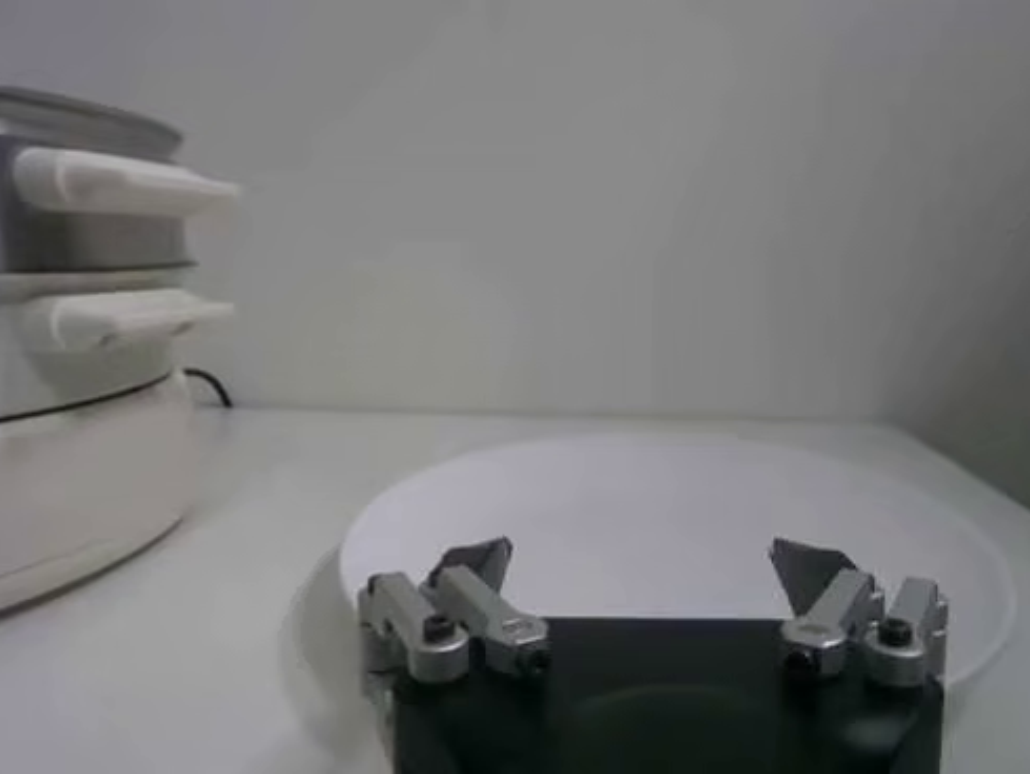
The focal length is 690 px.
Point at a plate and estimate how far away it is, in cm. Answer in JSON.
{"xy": [667, 516], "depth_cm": 42.8}
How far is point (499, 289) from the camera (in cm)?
64.5
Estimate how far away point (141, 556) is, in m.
0.36
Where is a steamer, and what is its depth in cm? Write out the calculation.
Pixel: (55, 423)
Endpoints: (86, 102), (86, 577)
Apparent span = 577 - 102 = 475 px
True span ≈ 21.7 cm
Depth = focal length × true span / apparent span = 690 × 21.7 / 475 = 31.5 cm
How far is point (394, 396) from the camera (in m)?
0.67
